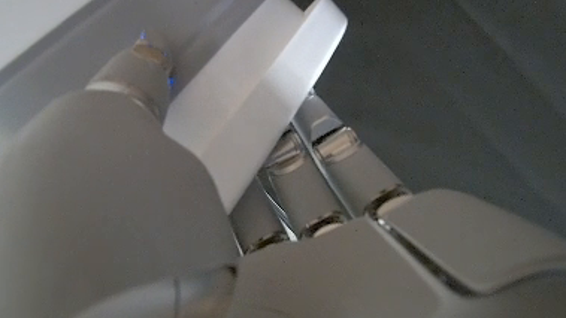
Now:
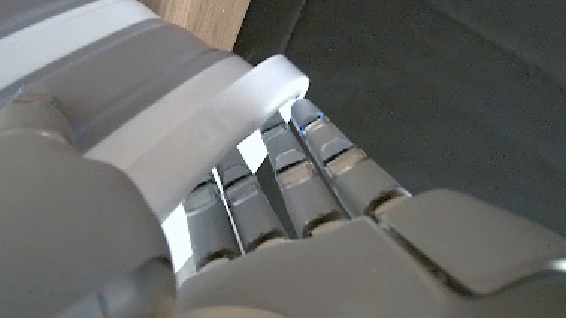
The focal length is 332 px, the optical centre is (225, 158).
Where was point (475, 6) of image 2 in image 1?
out of view
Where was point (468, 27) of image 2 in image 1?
[456, 1]
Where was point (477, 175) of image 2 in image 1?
[429, 140]
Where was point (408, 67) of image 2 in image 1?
[393, 30]
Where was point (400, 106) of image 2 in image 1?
[378, 66]
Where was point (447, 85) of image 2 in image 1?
[424, 54]
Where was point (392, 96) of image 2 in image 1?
[372, 54]
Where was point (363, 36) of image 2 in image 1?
out of view
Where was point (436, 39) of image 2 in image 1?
[425, 7]
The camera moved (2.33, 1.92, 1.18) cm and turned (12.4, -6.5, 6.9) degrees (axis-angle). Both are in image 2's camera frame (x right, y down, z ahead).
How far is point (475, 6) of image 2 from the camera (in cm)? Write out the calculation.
Match in image 1: out of view, so can't triangulate
Depth by eye ≈ 38.4 cm
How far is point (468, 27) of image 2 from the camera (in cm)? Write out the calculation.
Match in image 1: (456, 1)
Lens distortion: small, but non-square pixels can throw off triangulation
Depth by eye ≈ 39.9 cm
